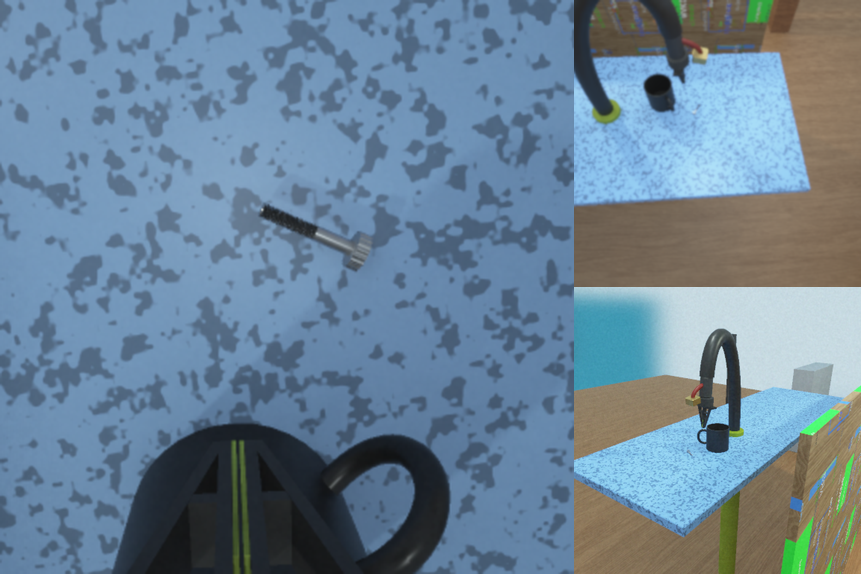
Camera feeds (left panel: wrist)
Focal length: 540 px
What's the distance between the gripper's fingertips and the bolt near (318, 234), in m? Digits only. 0.109
